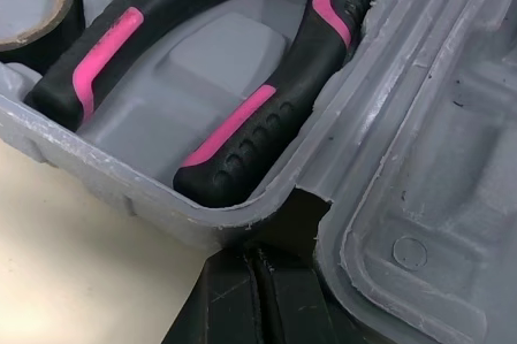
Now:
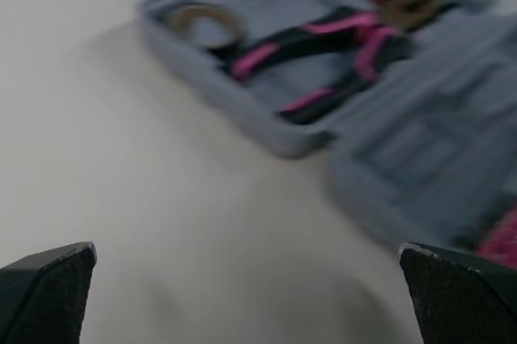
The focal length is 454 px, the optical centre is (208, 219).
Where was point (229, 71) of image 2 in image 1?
[53, 100]
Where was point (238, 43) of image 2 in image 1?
[66, 22]
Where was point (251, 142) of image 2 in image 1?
[141, 243]
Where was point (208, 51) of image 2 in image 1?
[6, 59]
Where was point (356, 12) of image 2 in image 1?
out of view
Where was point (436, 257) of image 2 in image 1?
on the gripper
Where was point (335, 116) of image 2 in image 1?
[303, 151]
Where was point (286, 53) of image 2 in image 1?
[168, 19]
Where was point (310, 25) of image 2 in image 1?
out of view
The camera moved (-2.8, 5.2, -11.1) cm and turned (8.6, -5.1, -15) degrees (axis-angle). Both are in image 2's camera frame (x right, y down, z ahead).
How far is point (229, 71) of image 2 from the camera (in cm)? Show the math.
In image 1: (53, 100)
Lens distortion: small
Without the rotation = (53, 100) rotated by (-8.6, 5.1, 15) degrees = (126, 143)
Disparity in x = 126 - 229 = -103 px
Pixels from centre = 126 - 208 = -82 px
Depth = (focal length × move right - pixels from centre × move ahead) / disparity = (454 × (-2.8) - (-82) × (-11.1)) / (-103) = (-1271.2 - 910.2) / (-103) = -2181.4 / (-103) = 21.2 cm
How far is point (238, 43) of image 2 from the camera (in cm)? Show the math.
In image 1: (66, 22)
Lens distortion: small
Without the rotation = (66, 22) rotated by (-8.6, 5.1, 15) degrees = (158, 78)
Disparity in x = 158 - 238 = -80 px
Pixels from centre = 158 - 208 = -50 px
Depth = (focal length × move right - pixels from centre × move ahead) / disparity = (454 × (-2.8) - (-50) × (-11.1)) / (-80) = (-1271.2 - 555) / (-80) = -1826.2 / (-80) = 22.8 cm
